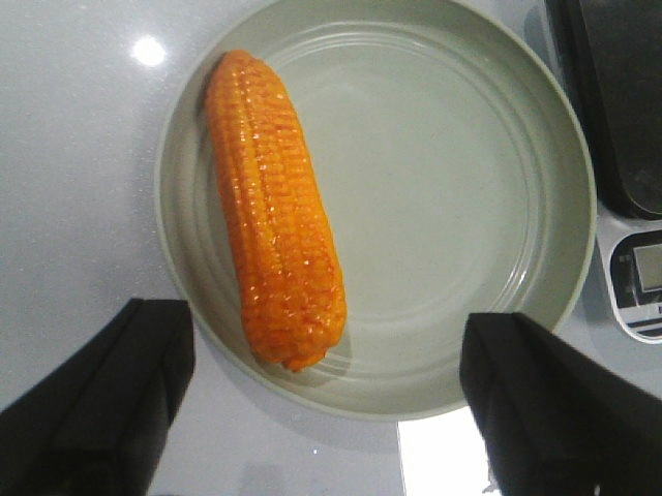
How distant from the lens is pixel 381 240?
0.239 metres

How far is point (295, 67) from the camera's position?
24.4 centimetres

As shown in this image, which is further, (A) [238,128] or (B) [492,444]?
(A) [238,128]

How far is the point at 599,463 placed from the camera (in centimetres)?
7.0

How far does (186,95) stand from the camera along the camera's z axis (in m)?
0.218

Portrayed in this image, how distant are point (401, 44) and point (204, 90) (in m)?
0.102

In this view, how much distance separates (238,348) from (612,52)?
218 mm

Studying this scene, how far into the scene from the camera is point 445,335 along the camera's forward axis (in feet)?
0.767

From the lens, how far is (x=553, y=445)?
2.84 inches

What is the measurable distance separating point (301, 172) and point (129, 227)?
0.278ft

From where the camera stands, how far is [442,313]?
0.237 metres

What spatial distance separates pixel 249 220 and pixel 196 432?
0.097 m

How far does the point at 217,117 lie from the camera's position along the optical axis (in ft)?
0.688

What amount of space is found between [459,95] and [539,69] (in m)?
0.038

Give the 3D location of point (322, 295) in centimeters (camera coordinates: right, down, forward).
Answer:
(-0.4, 2.7, 19.4)

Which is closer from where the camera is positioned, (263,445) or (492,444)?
(492,444)

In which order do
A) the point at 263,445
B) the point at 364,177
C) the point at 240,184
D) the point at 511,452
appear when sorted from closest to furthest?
1. the point at 511,452
2. the point at 240,184
3. the point at 263,445
4. the point at 364,177

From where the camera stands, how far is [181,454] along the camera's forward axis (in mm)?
217

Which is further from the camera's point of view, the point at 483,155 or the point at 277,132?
the point at 483,155

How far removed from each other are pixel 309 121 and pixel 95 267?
117mm

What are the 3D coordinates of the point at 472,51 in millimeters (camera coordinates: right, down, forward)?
(70, -87, 255)

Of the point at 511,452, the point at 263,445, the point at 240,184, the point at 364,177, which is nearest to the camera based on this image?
the point at 511,452

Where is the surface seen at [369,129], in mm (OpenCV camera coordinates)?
(19, -47, 249)
